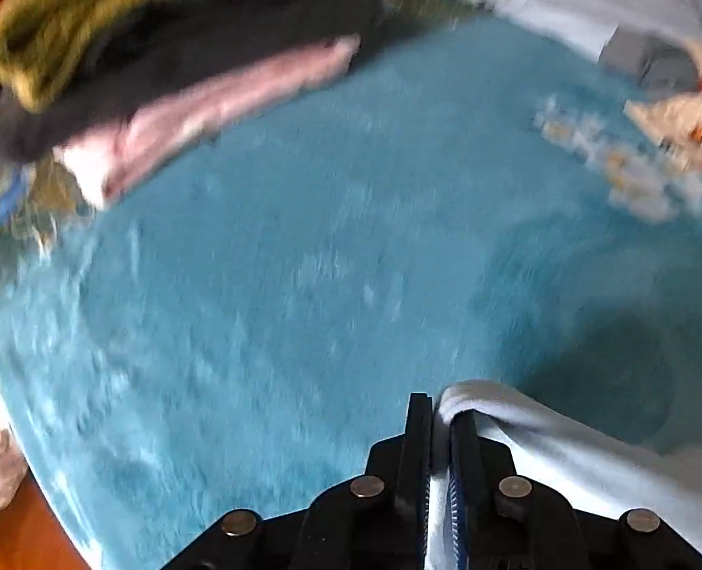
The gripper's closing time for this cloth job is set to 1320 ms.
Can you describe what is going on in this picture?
A black gripper is pinching a fold of pale fabric above a soft blue rug or blanket. A pile of folded cloth sits toward the upper left, and a few other items are at the upper right. A patch of reddish-brown floor shows at the lower left.
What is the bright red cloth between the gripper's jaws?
The cloth in the jaws is pale, not red.
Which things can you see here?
A black gripper, pale fabric in its jaws, a blue rug or blanket with a pale floral-looking pattern, a pile of folded cloth, a grey item and part of a reddish-brown floor.
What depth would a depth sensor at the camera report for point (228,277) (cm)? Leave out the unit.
24.9
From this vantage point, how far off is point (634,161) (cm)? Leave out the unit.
32.6
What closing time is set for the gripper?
1320 ms
